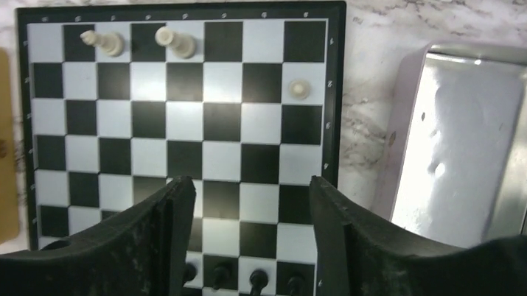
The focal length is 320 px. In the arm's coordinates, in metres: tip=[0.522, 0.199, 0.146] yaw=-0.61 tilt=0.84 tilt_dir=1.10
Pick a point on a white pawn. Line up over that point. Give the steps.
White pawn: pixel (172, 40)
Where the gripper would land: (276, 159)
Gap right in the image: about -0.066 m
Gap up in the image: about 0.086 m
Image right, in the arm's axes = (cos(yaw), sin(yaw)) = (cos(-0.61), sin(-0.61)) = (0.820, -0.573)
Image up, in the arm's axes = (-sin(yaw), cos(yaw)) = (0.573, 0.820)
Move = gap right * image right + gap up * image up = -0.066 * (0.820, -0.573) + 0.086 * (0.573, 0.820) = (-0.005, 0.108) m
New position = tip + move = (0.522, 0.199) + (-0.005, 0.108) = (0.517, 0.307) m
Length of the move = sqrt((-0.005)^2 + 0.108^2) = 0.108 m
Lined up before moving (within 0.02 m)? 0.108 >= 0.02, so no
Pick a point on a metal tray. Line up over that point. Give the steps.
Metal tray: pixel (477, 95)
Where the gripper would land: (276, 159)
Gap right in the image: about 0.155 m
Gap up in the image: about 0.049 m
Image right, in the arm's axes = (cos(yaw), sin(yaw)) = (cos(-0.61), sin(-0.61)) = (0.820, -0.573)
Image up, in the arm's axes = (-sin(yaw), cos(yaw)) = (0.573, 0.820)
Move = gap right * image right + gap up * image up = 0.155 * (0.820, -0.573) + 0.049 * (0.573, 0.820) = (0.155, -0.049) m
New position = tip + move = (0.522, 0.199) + (0.155, -0.049) = (0.677, 0.150) m
Length of the move = sqrt(0.155^2 + (-0.049)^2) = 0.163 m
Lined up before moving (within 0.02 m)? 0.163 >= 0.02, so no
